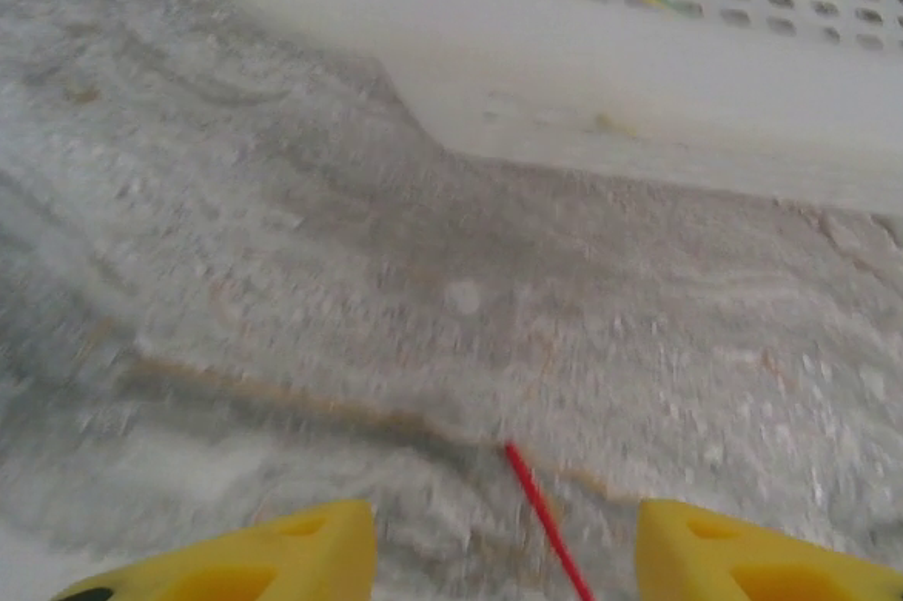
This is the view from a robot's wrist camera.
offset to the white basket near (856, 31), gripper frame: right by 11.7 cm / up by 6.8 cm / forward by 15.1 cm
